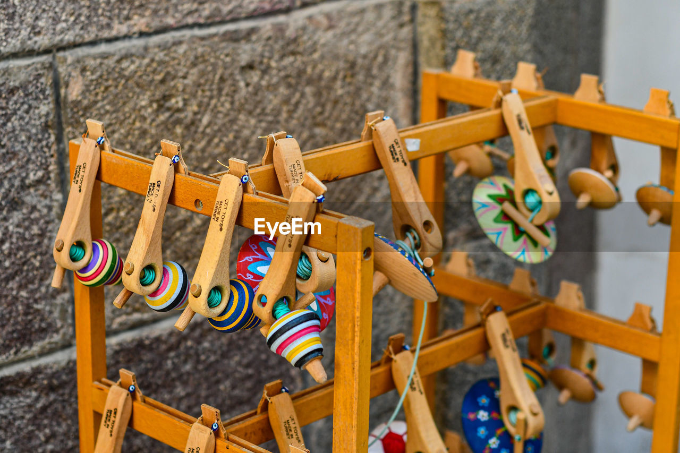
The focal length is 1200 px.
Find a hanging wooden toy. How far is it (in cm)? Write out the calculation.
Pixel: (279, 292)
Edge pixels: (291, 363), (308, 171)
Span in the image = √((308 − 291)² + (363 − 171)²) = 193 px
Real span ≈ 13.0 cm
Distance from the camera = focal length × real span ÷ span in the image = 1200 × 13.0 ÷ 193 = 80.8 cm
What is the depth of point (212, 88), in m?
1.197
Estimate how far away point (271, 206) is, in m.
0.819
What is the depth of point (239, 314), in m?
0.854
